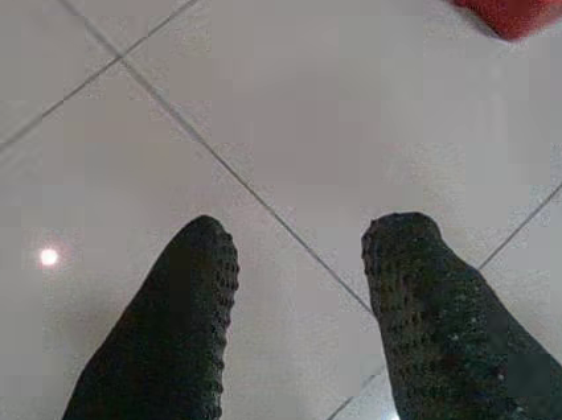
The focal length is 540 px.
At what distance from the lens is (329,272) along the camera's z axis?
2.280ft

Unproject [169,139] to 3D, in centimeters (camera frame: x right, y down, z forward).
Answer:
(-16.0, -10.1, 76.7)

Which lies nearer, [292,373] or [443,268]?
[443,268]

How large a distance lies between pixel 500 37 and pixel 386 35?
167 millimetres

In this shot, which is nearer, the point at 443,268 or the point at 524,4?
the point at 443,268

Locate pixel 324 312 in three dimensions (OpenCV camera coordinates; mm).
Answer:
(53, 128, 678)

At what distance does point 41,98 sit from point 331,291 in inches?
20.26

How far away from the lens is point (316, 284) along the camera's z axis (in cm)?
69.0

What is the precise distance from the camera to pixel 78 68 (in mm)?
805

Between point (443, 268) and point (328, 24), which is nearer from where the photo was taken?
point (443, 268)

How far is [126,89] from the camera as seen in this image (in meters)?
0.79

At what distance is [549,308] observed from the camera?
0.67 metres

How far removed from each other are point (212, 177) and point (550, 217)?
0.45 metres

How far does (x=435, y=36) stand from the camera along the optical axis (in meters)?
0.81

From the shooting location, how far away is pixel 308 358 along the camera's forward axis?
660 millimetres

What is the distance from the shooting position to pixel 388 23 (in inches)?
32.35

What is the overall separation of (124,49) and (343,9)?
340 millimetres

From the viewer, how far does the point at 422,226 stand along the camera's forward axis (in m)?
0.09

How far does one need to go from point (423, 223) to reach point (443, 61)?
0.77 metres

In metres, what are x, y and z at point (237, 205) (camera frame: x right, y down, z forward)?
(-0.060, -0.006, 0.731)
